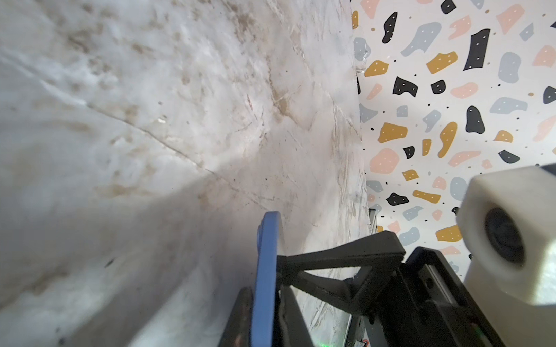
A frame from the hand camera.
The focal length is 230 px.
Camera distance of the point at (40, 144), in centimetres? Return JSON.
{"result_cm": 6.2}
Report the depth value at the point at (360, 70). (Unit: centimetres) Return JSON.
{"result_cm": 44.7}
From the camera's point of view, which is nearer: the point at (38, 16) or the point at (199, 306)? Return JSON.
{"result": "point at (38, 16)"}
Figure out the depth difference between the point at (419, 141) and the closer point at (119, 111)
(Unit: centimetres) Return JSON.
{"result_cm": 38.4}
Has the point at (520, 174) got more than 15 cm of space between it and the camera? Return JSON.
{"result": false}
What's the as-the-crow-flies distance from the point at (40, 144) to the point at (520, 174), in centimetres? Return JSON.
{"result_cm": 14.9}
